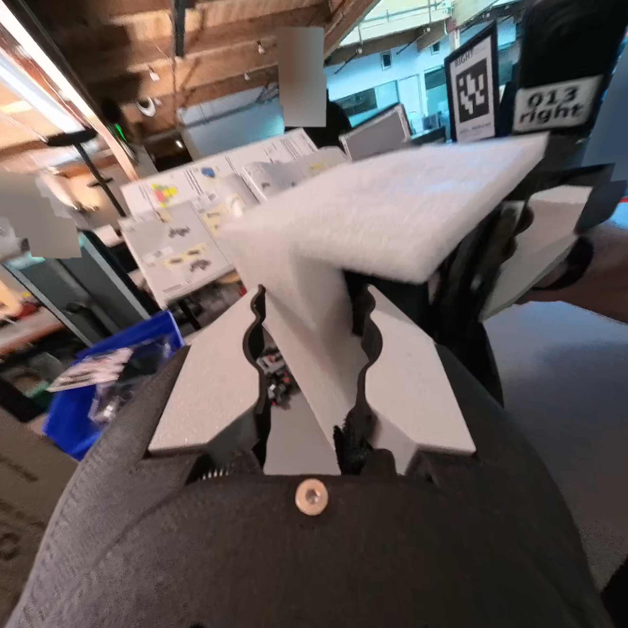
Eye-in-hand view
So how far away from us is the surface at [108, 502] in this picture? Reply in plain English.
Close to 2.0 inches.

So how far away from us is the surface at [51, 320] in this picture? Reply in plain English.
Close to 61.1 inches.

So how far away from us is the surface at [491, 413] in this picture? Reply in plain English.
Close to 2.7 inches.

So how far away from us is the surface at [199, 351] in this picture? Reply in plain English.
Close to 3.5 inches.

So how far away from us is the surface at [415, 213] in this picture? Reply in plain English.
Close to 3.9 inches.

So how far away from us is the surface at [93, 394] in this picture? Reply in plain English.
Close to 21.0 inches.

